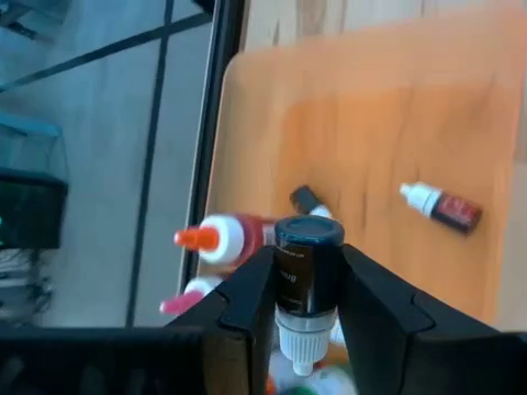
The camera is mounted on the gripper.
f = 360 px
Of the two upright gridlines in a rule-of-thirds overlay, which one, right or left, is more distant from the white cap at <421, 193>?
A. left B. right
A
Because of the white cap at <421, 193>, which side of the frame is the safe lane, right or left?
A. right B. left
B
